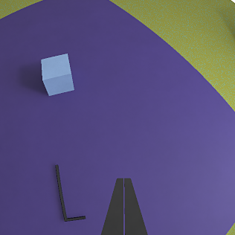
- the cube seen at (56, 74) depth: 8.7 inches
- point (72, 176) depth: 8.2 inches
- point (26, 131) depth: 8.9 inches
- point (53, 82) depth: 9.0 inches
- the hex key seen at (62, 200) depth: 7.5 inches
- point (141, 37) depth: 13.1 inches
